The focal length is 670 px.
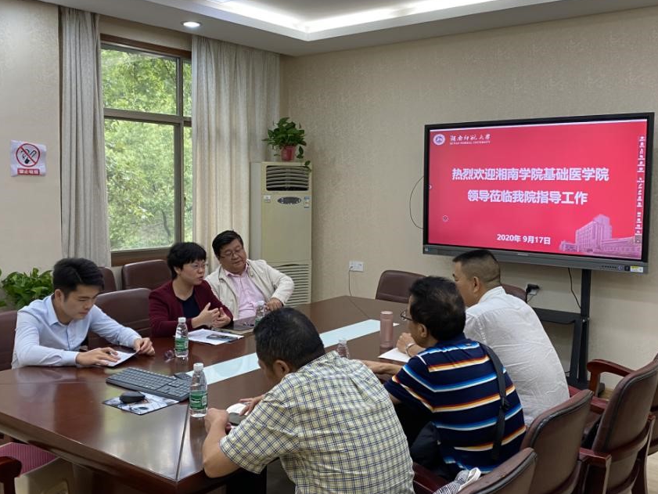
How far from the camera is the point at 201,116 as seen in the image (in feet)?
18.7

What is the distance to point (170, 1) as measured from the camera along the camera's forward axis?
185 inches

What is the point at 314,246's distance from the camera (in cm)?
646

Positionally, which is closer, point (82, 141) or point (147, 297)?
point (147, 297)

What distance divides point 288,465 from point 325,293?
4.65 m

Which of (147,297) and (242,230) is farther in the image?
(242,230)

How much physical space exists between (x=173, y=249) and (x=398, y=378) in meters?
1.76

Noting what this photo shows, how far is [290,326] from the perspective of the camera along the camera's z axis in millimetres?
1833

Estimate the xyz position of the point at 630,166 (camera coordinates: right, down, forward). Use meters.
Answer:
(1.99, -0.53, 4.44)

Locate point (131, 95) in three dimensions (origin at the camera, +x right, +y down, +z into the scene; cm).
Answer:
(-163, -124, 545)

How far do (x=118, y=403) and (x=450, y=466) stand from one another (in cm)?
114

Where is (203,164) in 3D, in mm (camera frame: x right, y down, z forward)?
(-1086, -713, 5753)

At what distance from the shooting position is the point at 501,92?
5.22 metres

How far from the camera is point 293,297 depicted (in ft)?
20.6

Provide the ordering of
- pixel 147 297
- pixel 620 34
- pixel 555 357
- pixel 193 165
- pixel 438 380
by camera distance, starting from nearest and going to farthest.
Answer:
pixel 438 380, pixel 555 357, pixel 147 297, pixel 620 34, pixel 193 165

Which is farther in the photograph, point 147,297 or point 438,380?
point 147,297

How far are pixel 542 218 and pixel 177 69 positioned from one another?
3290mm

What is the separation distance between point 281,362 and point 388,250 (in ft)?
13.7

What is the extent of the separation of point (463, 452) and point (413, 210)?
3.76 meters

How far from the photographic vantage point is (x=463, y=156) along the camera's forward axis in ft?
17.0

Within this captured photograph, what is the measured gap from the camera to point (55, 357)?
2.69 m

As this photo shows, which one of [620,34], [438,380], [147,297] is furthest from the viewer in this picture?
[620,34]

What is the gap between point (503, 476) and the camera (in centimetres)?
149
